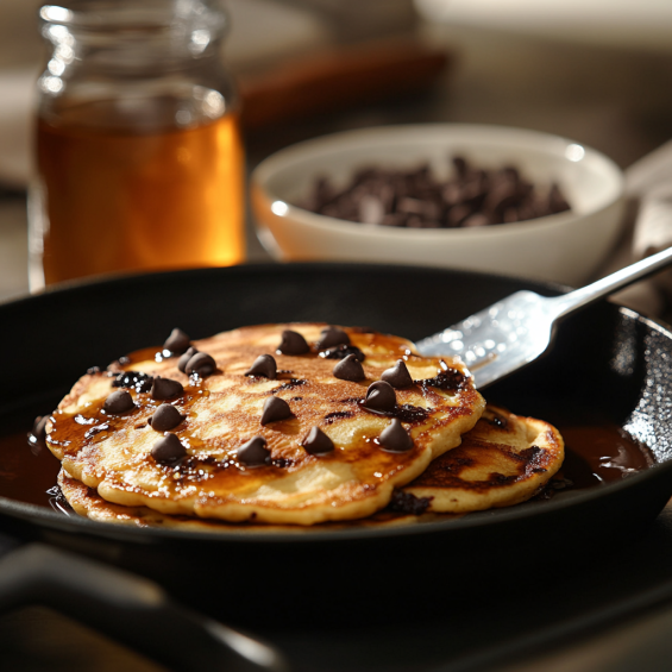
Which object is physically larger, the golden pancake at <239, 416> or the bowl of chocolate chips at <444, 202>? Larger one: the bowl of chocolate chips.
How much does the chocolate chip pile at <438, 198> measure along its longest side? Roughly 10.2 cm.
Could you tell me the width of the amber liquid in jar at <138, 189>? My estimate is 7.2 cm.
Estimate, in the real 3D scene, the distance from the amber liquid in jar at <138, 189> to the golden pancake at <239, 416>. approx 14.5 cm
